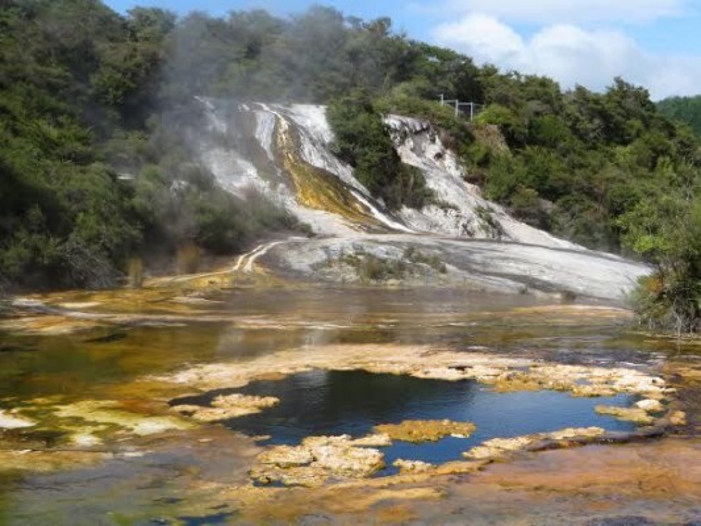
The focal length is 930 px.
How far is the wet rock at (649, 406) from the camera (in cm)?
1152.3
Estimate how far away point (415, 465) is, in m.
8.875
